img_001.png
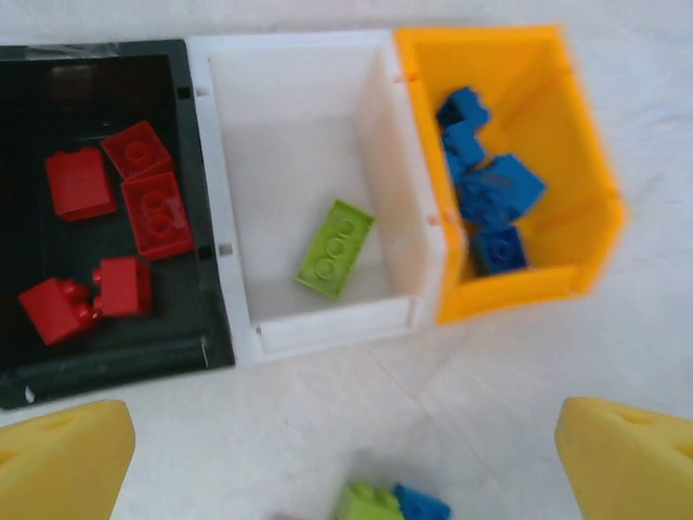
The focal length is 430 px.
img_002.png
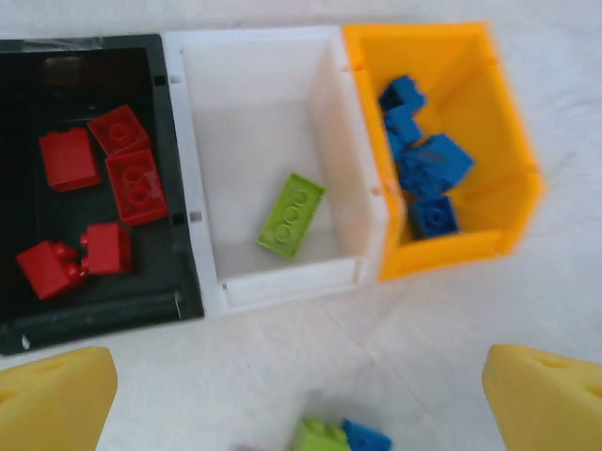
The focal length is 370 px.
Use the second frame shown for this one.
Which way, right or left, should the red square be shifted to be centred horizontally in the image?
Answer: right
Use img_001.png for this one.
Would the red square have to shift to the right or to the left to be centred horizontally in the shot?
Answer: right
